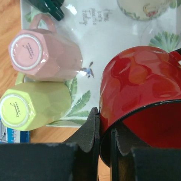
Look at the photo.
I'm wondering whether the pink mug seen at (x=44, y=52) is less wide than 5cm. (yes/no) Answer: No
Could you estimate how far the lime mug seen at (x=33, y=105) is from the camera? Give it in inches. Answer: 8.9in
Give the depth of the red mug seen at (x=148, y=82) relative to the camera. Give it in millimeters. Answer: 107mm
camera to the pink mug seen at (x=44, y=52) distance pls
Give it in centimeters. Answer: 21.4cm
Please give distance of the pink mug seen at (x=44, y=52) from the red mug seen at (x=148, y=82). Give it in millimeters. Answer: 160mm
